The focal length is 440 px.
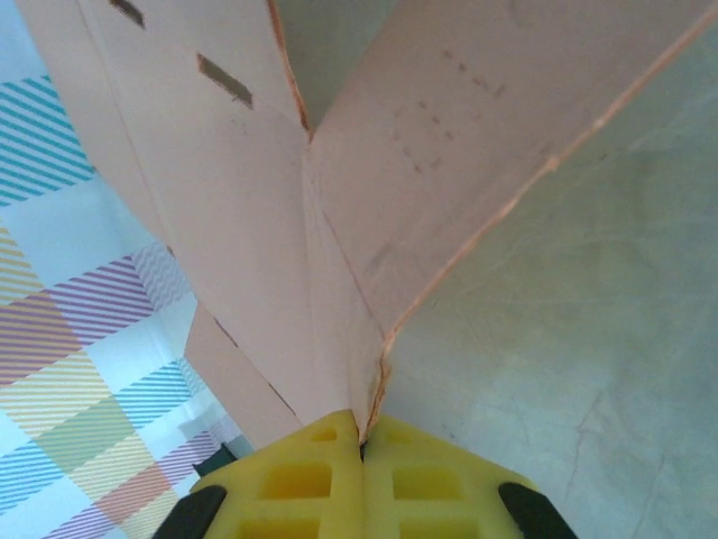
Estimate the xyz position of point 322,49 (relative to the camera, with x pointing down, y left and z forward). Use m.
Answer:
(-0.043, 0.006, 0.086)

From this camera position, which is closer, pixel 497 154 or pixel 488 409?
pixel 497 154

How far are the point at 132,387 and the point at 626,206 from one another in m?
0.586

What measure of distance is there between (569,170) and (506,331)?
0.038 meters

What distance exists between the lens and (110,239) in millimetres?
421

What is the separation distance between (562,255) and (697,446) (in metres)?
0.037

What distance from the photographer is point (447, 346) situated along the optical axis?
0.357 feet

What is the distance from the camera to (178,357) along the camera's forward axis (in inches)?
20.66

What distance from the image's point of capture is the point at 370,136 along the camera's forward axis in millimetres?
80

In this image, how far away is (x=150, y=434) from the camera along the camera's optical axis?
601 millimetres

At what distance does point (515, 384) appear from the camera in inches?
3.79

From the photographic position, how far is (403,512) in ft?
0.188

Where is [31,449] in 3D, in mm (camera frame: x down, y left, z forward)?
(199, 358, 486)

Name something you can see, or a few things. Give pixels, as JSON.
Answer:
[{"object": "paper box", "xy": [281, 202]}]

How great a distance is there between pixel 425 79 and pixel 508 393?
70 millimetres

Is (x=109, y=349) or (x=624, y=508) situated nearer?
(x=624, y=508)

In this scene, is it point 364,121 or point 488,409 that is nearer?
point 364,121

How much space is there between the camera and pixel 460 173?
71 millimetres
